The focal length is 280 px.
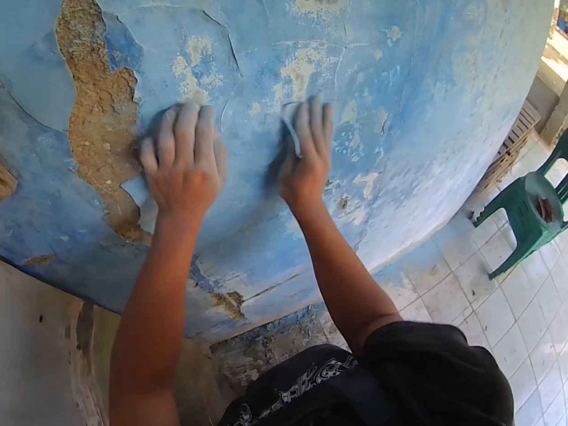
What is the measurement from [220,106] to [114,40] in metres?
0.146

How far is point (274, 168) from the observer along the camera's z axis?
1.441ft

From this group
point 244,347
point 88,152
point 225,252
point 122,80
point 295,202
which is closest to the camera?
point 122,80

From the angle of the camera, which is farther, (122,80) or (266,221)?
(266,221)

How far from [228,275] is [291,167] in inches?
15.72

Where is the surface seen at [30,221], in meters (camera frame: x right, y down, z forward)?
(-0.351, 0.013, 0.273)

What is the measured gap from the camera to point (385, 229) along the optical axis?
965 mm

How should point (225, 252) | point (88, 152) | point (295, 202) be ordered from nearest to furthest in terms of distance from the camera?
point (88, 152) → point (295, 202) → point (225, 252)

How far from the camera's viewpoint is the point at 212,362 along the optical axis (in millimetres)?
1303

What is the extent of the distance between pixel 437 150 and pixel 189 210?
0.674 metres

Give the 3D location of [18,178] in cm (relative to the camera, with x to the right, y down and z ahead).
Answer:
(-31.5, -4.2, 22.0)

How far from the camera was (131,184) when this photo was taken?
0.326 m

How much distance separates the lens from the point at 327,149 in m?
0.406

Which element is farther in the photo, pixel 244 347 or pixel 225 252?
pixel 244 347

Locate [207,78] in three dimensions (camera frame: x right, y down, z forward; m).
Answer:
(-0.078, -0.146, 0.268)

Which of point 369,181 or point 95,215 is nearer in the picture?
point 95,215

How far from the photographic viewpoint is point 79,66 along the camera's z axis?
18.4 cm

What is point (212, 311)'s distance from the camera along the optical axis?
882mm

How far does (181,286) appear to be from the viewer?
331mm

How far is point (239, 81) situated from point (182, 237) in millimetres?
199

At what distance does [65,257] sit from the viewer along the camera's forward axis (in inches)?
14.50

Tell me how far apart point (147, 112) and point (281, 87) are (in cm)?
16.4

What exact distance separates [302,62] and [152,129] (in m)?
0.196
